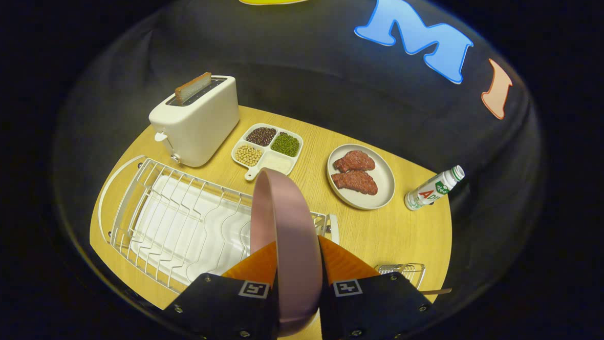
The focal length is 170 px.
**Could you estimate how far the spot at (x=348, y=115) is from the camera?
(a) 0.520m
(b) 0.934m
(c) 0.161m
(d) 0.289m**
a

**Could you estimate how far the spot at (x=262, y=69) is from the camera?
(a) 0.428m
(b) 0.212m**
a

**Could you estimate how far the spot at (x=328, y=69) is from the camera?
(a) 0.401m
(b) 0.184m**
a

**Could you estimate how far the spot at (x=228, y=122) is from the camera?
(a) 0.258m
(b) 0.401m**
b

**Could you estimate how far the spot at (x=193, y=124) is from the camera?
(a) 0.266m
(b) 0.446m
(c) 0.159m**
a

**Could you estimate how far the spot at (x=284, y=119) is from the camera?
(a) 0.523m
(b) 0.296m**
a

